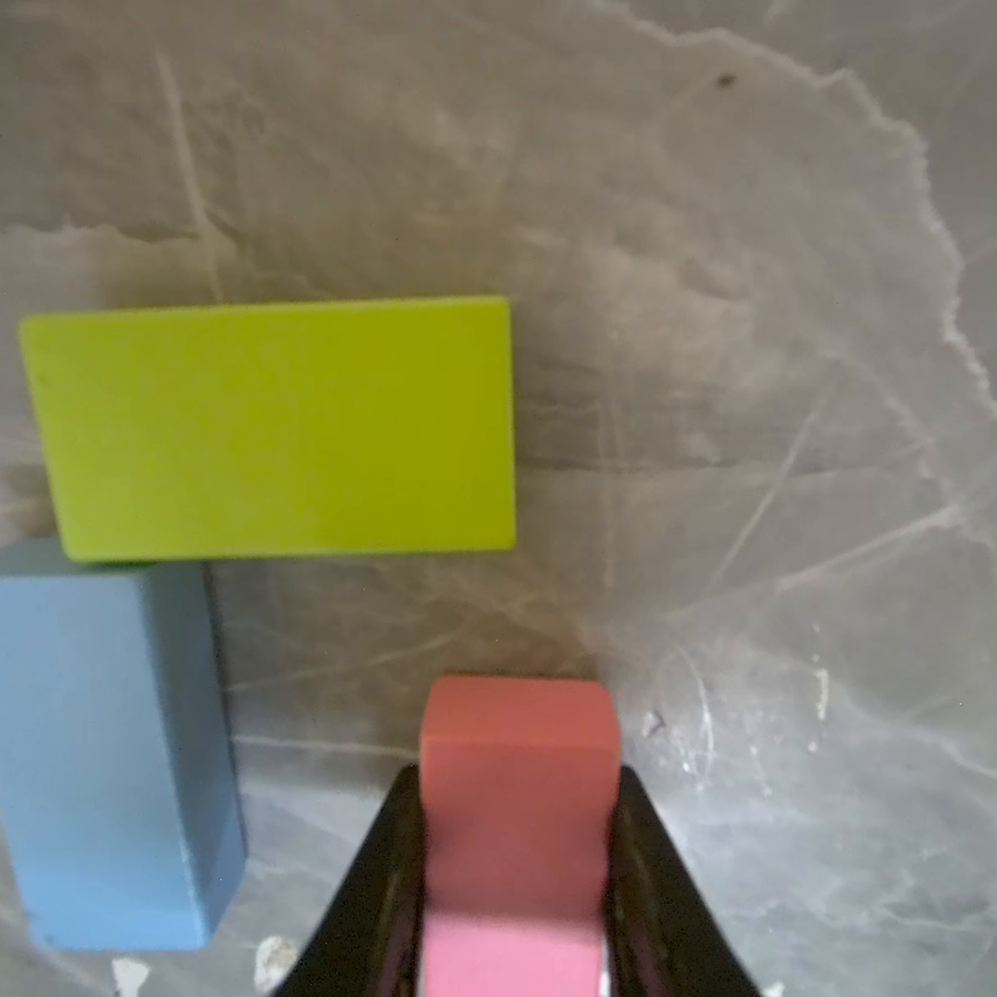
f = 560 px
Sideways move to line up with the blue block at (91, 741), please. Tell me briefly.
Approximately 6.0 centimeters to the left.
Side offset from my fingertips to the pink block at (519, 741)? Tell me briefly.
Estimate: 0.2 centimeters to the right.
